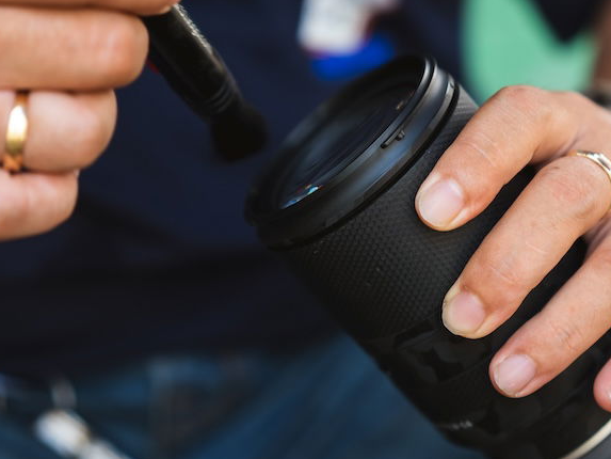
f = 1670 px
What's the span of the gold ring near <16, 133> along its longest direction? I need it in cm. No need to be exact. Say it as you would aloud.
Two centimetres
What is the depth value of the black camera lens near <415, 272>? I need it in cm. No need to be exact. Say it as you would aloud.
Forty-two centimetres
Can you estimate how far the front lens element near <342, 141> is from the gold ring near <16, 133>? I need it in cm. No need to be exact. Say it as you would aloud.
Ten centimetres
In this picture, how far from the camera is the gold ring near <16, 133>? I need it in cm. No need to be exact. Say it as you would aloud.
Forty centimetres
